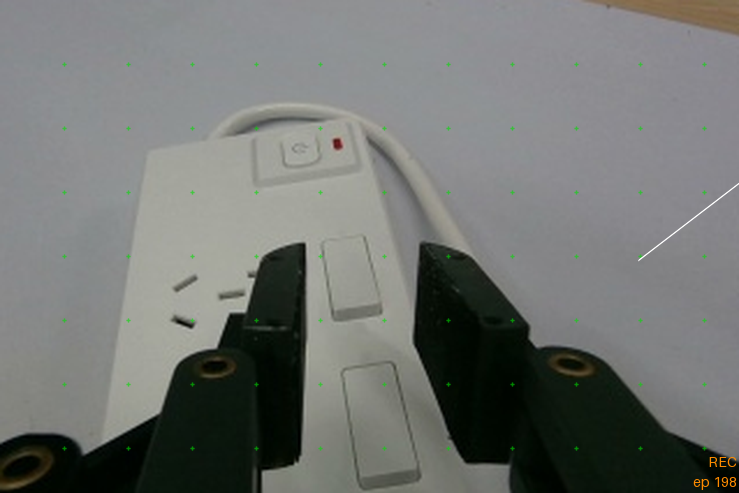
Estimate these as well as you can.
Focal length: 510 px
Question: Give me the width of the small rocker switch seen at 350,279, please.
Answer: About 13 mm

